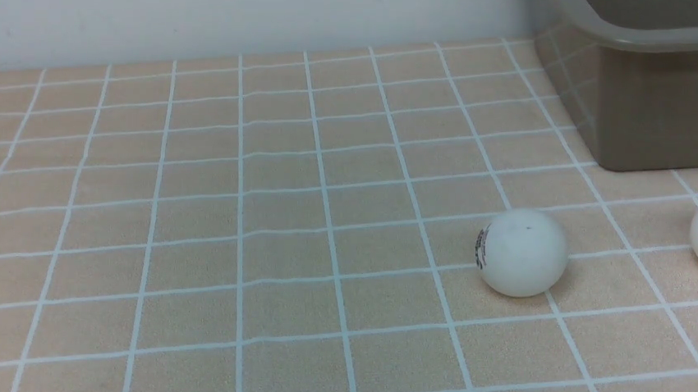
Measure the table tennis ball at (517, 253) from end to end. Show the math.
Real size ≈ 3.9 cm
Endpoints: (475, 253), (567, 253)
Size in pixels = 567 - 475 = 92 px
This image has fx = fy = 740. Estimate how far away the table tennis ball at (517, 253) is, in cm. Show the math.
Distance from the camera = focal length × real size / size in pixels = 740 × 3.9 / 92 = 31.4 cm
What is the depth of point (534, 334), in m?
0.33
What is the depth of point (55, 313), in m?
0.36
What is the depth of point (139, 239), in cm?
39.5
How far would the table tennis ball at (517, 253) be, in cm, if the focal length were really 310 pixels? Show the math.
Distance from the camera = focal length × real size / size in pixels = 310 × 3.9 / 92 = 13.1 cm
